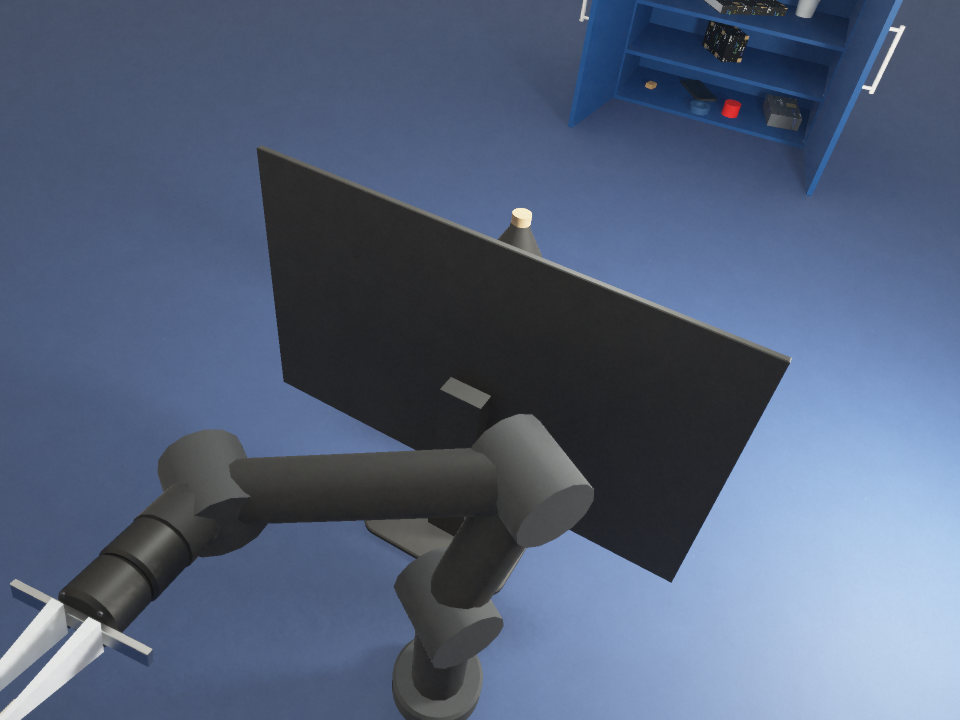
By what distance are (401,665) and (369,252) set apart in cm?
48.3

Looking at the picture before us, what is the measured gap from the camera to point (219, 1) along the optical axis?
2.474 metres

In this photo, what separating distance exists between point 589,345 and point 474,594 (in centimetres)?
26.8

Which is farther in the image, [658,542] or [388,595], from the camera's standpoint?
[388,595]

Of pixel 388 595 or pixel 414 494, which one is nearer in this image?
pixel 414 494

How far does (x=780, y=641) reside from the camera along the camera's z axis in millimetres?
969

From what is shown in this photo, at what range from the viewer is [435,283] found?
796mm

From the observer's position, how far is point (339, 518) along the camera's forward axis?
26.05 inches

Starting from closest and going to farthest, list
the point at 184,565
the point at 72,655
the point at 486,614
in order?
the point at 72,655
the point at 184,565
the point at 486,614

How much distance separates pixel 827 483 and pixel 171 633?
3.251 feet

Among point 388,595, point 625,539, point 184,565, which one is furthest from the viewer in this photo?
point 388,595

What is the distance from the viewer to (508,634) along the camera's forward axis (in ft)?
3.075

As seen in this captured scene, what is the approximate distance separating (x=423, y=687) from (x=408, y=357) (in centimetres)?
37.9

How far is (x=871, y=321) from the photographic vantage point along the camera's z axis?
1.515m

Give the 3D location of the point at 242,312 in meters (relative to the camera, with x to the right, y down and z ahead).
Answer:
(-0.435, -0.087, 1.336)

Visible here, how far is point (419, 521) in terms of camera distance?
1.036m

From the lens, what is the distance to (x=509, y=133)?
197.4 cm

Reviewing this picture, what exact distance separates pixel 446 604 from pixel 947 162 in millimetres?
2149

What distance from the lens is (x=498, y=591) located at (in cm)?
97.4

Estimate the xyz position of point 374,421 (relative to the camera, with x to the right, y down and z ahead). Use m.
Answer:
(-0.146, 0.085, 1.007)

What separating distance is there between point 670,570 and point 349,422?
549mm

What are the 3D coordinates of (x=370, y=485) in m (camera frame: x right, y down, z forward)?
(-0.097, 0.111, 0.644)

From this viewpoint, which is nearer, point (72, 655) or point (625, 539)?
point (72, 655)
